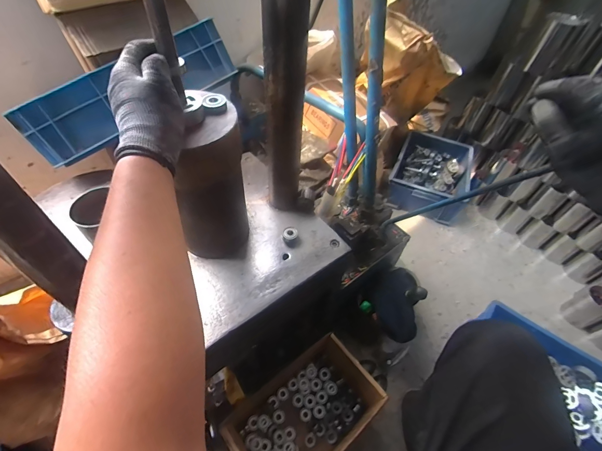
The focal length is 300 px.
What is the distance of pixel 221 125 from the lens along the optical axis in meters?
0.406

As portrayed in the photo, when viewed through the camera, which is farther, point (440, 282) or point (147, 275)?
point (440, 282)

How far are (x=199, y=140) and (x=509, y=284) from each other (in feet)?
3.568

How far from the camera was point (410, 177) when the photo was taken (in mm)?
1316

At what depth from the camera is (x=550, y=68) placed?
104.0cm

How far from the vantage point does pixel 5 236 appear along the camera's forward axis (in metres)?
0.333

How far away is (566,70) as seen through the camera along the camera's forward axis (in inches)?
41.02

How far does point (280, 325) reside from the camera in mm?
787

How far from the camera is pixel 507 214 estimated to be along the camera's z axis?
1.168 meters

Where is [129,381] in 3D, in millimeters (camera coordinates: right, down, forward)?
(-98, 89, 173)

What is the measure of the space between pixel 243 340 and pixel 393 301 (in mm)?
403

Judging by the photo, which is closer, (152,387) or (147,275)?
(152,387)

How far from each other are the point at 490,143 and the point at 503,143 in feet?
0.204

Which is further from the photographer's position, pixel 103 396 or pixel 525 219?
pixel 525 219

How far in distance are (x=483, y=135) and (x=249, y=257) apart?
127.5 centimetres

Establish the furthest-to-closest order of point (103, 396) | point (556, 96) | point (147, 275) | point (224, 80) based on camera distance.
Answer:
1. point (224, 80)
2. point (556, 96)
3. point (147, 275)
4. point (103, 396)

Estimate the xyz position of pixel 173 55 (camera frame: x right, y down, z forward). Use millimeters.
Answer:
(-149, -198, 351)

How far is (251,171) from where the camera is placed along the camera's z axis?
0.726 meters

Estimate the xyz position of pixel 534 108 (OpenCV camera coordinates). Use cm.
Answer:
(26.4, -13.3, 34.1)

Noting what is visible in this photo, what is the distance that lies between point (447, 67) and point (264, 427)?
4.031 ft

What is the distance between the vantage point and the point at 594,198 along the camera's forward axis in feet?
1.065

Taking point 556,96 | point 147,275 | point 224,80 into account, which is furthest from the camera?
point 224,80

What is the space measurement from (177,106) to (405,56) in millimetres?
866
